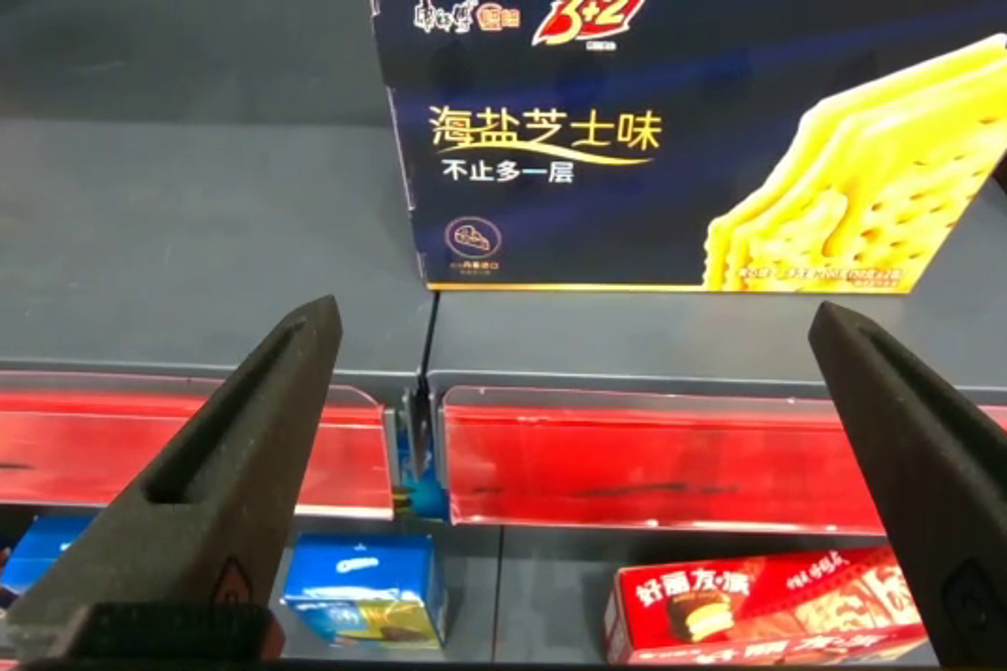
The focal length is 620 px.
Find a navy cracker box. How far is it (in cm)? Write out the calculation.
Pixel: (658, 143)
Opposite edges: (399, 146), (1006, 146)
Apparent span = 1006 - 399 = 607 px
Actual span ≈ 16.1 cm
Depth = focal length × actual span / apparent span = 620 × 16.1 / 607 = 16.4 cm
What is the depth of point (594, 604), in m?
0.513
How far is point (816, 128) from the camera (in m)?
0.158
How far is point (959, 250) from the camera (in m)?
0.218
